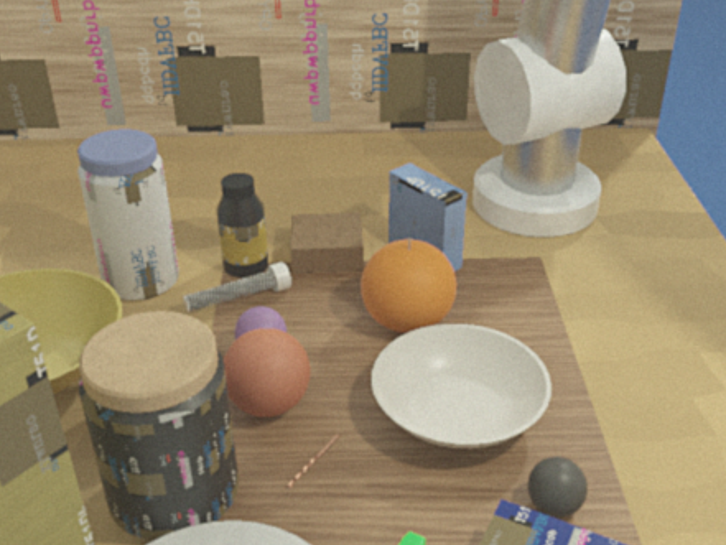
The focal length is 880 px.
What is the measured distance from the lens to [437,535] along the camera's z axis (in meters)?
0.585

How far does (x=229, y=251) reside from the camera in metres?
0.818

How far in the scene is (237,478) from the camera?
613 millimetres

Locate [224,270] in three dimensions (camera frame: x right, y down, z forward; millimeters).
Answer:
(-131, -2, 841)

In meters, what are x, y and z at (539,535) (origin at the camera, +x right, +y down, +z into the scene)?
(0.109, 0.162, 0.543)

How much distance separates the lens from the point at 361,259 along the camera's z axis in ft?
2.728

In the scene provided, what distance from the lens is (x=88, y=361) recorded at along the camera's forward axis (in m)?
0.536

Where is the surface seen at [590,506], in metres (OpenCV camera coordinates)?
(0.156, 0.160, 0.603)

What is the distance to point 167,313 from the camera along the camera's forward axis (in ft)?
1.886

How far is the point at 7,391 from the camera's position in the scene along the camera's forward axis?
44.5cm

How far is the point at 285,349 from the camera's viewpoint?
64.9cm

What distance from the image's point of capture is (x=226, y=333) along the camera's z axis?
76.4 cm
